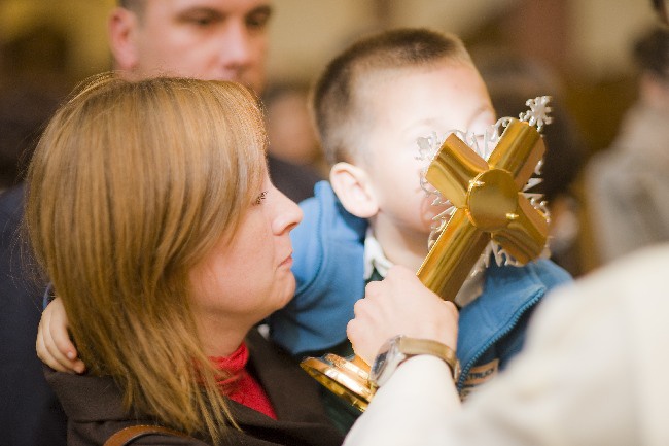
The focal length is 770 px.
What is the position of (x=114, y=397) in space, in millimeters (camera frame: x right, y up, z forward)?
(-314, -248, 1100)

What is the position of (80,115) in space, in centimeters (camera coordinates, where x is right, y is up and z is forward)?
(-36, 15, 110)

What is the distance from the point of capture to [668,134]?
2.95 m

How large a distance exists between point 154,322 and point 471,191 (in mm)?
487

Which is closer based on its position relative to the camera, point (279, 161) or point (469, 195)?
point (469, 195)

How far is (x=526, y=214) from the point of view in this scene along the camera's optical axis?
113 centimetres

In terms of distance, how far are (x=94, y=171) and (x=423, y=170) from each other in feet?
1.57

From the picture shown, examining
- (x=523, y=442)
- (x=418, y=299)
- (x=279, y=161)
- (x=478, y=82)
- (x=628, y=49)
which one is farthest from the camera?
(x=628, y=49)

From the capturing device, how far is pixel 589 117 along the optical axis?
16.8 ft

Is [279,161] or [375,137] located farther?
[279,161]

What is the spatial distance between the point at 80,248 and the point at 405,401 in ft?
1.62

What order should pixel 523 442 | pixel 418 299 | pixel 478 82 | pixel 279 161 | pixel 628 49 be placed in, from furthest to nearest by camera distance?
1. pixel 628 49
2. pixel 279 161
3. pixel 478 82
4. pixel 418 299
5. pixel 523 442

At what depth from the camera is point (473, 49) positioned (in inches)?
205

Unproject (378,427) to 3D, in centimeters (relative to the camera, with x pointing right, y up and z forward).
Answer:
(5, -22, 82)

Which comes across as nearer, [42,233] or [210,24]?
[42,233]

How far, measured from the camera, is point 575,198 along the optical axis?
219 centimetres

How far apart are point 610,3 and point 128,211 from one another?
4.84 metres

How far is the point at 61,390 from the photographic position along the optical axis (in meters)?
1.12

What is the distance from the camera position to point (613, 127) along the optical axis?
5.06 m

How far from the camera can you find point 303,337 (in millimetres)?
1356

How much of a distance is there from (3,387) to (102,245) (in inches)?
15.0

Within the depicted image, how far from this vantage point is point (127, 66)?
6.05 ft

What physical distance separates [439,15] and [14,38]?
2.80 meters
